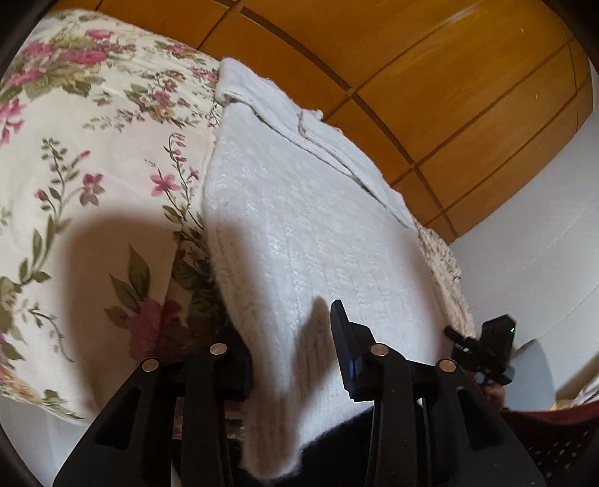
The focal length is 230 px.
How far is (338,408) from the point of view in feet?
0.331

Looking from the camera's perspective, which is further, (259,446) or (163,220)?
(163,220)

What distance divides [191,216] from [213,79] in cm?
28.0

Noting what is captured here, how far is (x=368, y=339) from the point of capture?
0.295 ft

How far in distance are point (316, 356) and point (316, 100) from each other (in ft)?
2.039

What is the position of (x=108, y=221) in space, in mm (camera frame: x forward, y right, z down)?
(76, -85, -13)

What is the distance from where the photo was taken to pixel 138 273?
0.080 meters

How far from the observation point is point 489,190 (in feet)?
2.819

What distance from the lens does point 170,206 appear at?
0.105 metres

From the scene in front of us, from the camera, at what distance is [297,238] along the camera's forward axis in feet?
0.504

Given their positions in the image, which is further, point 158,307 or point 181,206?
point 181,206

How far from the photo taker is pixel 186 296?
0.307 feet

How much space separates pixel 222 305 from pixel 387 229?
0.937 ft

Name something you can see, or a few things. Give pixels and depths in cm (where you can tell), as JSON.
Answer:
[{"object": "wooden wardrobe", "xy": [412, 56]}, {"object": "floral bedspread", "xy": [94, 169]}, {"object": "white knitted sweater", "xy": [300, 225], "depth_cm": 16.6}]

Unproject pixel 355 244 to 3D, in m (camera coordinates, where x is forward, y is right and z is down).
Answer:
(0.213, 0.053, -0.005)

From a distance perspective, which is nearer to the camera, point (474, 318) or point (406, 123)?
point (406, 123)

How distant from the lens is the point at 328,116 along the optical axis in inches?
22.55

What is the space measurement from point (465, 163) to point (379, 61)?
0.576m
